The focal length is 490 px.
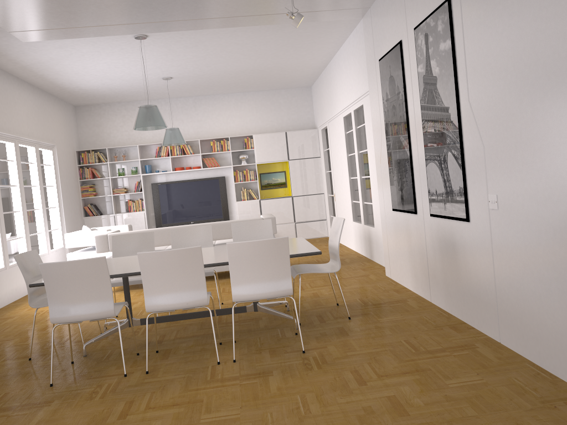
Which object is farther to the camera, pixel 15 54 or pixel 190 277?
pixel 15 54

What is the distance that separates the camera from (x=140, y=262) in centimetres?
366

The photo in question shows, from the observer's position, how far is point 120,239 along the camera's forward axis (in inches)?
221

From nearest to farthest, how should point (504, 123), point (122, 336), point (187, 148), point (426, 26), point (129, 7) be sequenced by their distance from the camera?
point (504, 123), point (426, 26), point (122, 336), point (129, 7), point (187, 148)

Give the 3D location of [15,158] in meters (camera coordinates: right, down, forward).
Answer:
(-4.22, -0.69, 7.73)

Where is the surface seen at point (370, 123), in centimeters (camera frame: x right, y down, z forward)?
(123, -112, 698)

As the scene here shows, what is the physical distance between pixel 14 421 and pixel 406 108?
4.23 meters

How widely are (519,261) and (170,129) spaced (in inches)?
280

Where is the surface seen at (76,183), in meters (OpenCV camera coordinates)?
(-4.44, -0.40, 10.53)

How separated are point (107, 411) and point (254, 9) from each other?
4.35m

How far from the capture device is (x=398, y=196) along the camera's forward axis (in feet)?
18.1

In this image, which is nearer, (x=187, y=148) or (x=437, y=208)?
(x=437, y=208)

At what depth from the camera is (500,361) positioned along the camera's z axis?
3.30 metres

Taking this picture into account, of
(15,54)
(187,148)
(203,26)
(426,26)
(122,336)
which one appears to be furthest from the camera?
(187,148)

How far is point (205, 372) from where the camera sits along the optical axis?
3628mm

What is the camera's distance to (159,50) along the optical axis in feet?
24.3

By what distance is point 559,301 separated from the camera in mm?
2885

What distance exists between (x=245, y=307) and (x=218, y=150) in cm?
671

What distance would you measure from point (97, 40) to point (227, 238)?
3262 mm

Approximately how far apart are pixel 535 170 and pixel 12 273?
23.1 feet

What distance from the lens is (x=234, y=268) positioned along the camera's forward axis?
12.3ft

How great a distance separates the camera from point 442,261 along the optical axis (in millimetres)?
4522

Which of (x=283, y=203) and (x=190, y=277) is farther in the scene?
(x=283, y=203)
